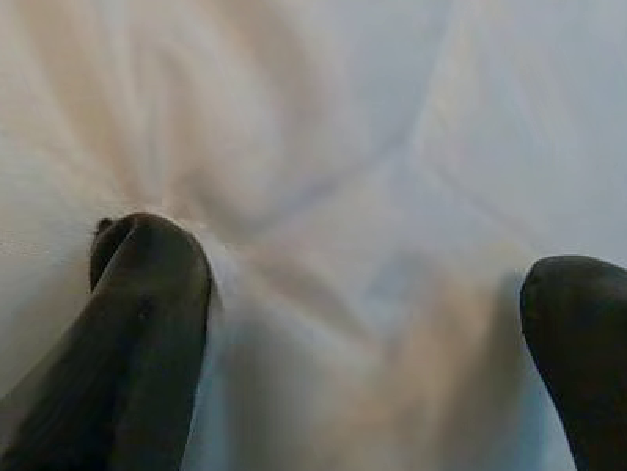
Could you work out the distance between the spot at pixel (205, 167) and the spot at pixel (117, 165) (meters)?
0.013 m

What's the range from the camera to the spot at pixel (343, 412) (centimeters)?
10.0 cm

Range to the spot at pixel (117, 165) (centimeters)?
9.5 cm

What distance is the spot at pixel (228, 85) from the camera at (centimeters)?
9.9 cm

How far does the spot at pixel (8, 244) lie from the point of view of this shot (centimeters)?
9.1 cm

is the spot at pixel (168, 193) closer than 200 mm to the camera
yep

